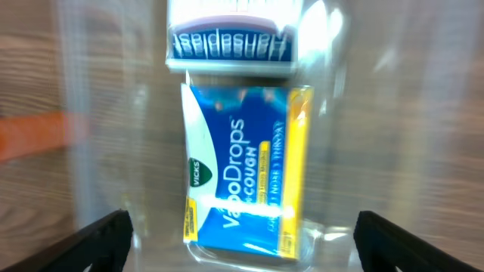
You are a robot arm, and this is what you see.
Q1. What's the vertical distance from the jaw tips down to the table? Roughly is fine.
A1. The drop is 10 cm.

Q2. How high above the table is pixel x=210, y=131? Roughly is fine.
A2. It's 4 cm up.

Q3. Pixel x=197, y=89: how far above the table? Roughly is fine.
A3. It's 4 cm up.

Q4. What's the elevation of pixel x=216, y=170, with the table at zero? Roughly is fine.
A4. It's 4 cm up.

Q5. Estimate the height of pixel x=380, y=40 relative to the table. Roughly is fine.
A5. Its height is 0 cm.

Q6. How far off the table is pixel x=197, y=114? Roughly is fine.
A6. It's 4 cm up.

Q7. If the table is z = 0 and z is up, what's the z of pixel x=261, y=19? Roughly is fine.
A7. It's 5 cm up.

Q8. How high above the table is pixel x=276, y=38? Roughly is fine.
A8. It's 5 cm up.

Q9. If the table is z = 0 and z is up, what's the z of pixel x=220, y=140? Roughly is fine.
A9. It's 4 cm up.

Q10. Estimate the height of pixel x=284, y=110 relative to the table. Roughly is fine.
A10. Its height is 4 cm.

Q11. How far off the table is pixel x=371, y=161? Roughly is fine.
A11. It's 0 cm up.

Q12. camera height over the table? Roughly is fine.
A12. The camera is at 18 cm.

